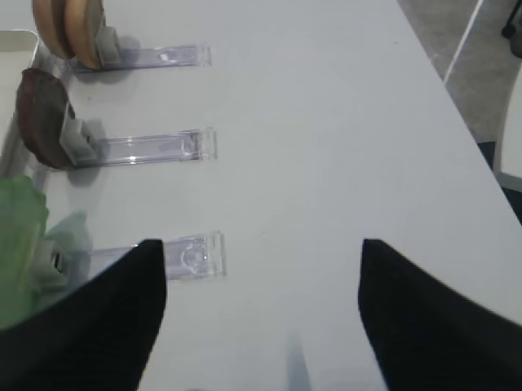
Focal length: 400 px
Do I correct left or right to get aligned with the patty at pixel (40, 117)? left
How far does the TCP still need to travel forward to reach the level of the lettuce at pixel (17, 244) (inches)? 5.7
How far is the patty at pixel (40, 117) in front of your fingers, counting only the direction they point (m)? 0.226
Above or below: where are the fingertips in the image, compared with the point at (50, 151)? below
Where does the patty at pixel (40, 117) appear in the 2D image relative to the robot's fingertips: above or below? above
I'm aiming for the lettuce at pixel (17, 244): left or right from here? left
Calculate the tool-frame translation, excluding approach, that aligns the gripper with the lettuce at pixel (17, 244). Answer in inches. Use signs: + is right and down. [-6.8, 3.0]
